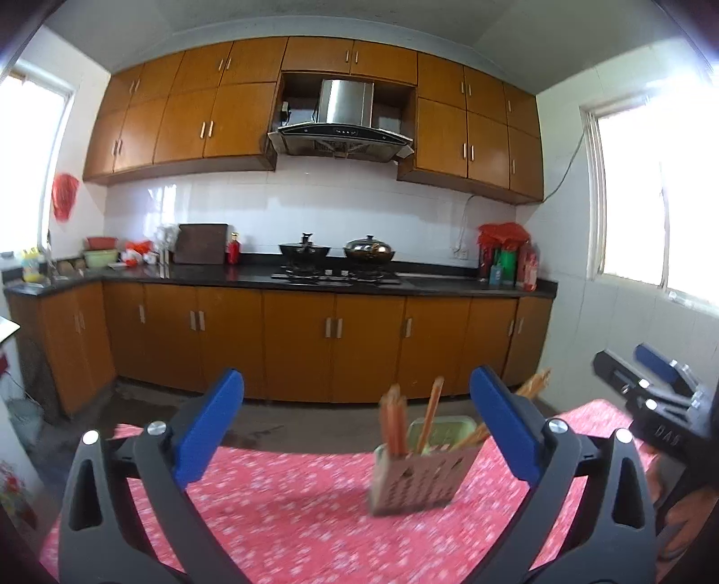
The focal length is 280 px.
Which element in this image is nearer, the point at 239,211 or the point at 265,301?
the point at 265,301

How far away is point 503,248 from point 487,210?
0.386 metres

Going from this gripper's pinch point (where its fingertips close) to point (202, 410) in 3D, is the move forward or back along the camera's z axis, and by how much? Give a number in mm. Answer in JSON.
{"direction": "back", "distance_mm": 54}

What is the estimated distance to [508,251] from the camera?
1.874m

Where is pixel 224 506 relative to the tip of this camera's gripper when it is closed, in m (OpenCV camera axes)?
(-0.188, 0.267, 0.138)

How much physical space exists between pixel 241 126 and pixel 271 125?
0.186m

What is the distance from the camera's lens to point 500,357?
1655mm

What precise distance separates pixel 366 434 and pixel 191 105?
2294 mm

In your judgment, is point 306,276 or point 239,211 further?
point 239,211

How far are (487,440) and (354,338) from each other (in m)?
1.051

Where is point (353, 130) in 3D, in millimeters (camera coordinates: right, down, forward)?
(-23, -926, 1383)

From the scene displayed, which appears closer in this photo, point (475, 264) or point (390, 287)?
point (390, 287)

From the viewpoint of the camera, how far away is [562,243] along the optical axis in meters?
1.559

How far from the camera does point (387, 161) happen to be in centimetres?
183.4

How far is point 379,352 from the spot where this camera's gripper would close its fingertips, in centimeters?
142.5

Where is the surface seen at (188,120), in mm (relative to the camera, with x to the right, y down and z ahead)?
(-1097, -1119, 1270)

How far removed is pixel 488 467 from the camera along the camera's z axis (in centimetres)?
38.8

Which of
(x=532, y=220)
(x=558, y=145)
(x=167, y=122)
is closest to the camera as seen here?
(x=167, y=122)

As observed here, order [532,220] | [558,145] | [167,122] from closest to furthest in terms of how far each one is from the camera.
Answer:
[167,122]
[558,145]
[532,220]

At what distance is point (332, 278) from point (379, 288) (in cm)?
27.0

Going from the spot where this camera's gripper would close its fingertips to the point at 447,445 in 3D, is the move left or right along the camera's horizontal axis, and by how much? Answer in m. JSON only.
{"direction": "right", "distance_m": 0.124}

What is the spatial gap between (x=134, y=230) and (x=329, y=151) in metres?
1.702

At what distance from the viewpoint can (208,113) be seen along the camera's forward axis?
128.6cm

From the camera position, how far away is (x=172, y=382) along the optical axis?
1.376 meters

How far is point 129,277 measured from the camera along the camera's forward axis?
122.1 centimetres

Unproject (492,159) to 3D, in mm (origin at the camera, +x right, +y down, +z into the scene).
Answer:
(938, -934, 1604)

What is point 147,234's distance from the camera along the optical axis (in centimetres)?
170.1
